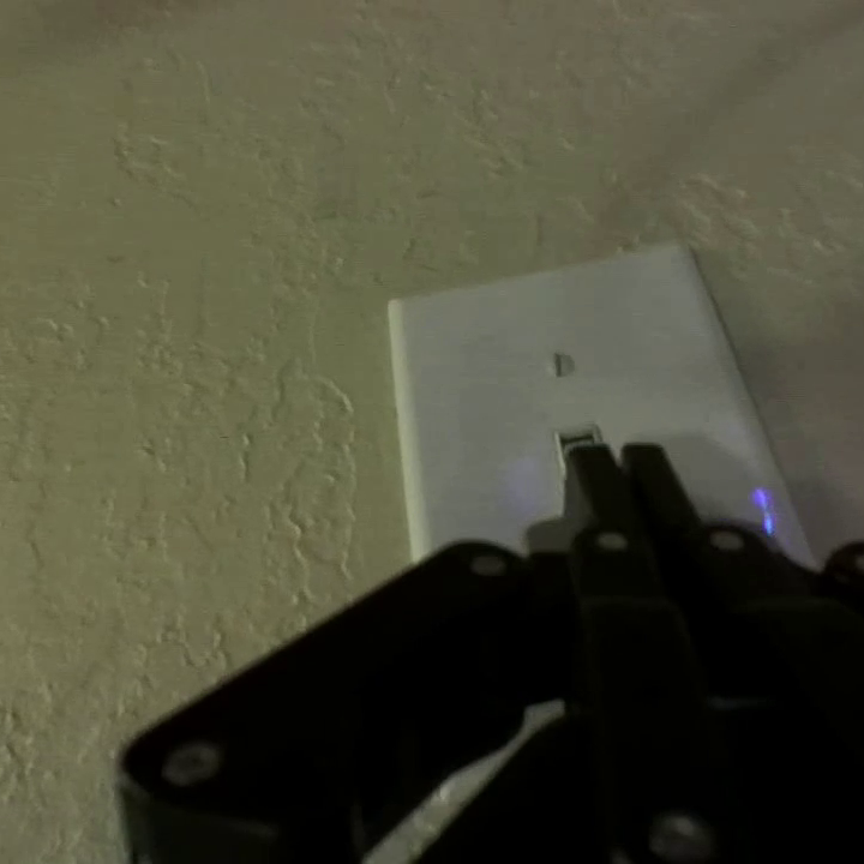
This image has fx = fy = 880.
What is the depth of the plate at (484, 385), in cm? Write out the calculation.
Physical span ~ 8.2 cm
Edges: (399, 438), (753, 400)
Span in pixels = sqrt((753 - 399)**2 + (438 - 400)**2) = 356 px
Depth = focal length * physical span / span in pixels = 880 * 8.2 / 356 = 20.3 cm
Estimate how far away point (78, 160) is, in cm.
29.6
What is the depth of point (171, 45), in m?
0.33
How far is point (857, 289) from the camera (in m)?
0.21
